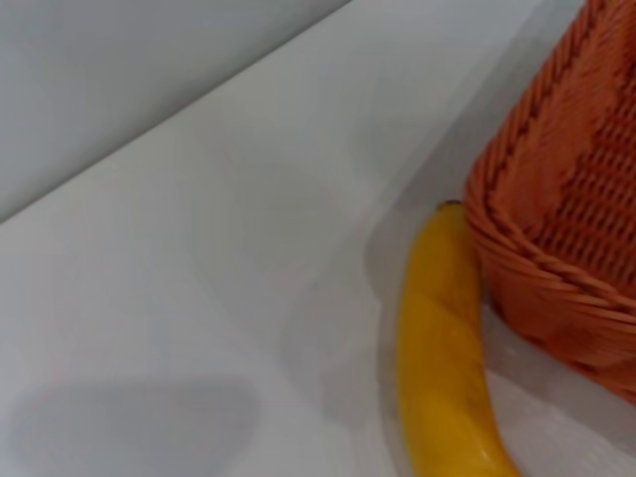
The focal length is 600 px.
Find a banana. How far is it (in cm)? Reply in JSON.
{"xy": [442, 338], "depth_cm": 27.0}
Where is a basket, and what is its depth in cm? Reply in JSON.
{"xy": [556, 230], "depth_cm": 32.5}
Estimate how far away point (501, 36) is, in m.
0.425
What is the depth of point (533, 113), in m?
0.267
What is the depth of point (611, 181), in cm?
34.0
